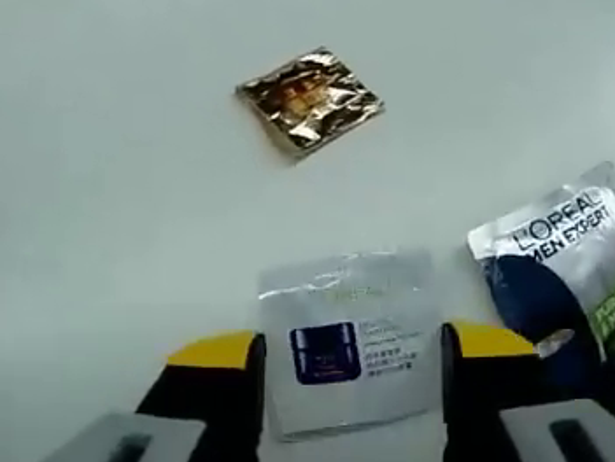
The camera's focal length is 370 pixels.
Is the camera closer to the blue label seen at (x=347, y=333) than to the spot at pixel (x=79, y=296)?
Yes.
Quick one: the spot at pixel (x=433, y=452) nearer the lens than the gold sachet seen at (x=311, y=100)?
Yes.
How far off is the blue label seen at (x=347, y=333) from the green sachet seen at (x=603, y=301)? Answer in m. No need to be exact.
About 0.13 m.
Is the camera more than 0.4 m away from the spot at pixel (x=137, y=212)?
No.
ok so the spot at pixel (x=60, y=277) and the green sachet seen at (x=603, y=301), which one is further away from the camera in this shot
The spot at pixel (x=60, y=277).
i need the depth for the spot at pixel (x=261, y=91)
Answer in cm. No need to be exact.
About 20 cm.
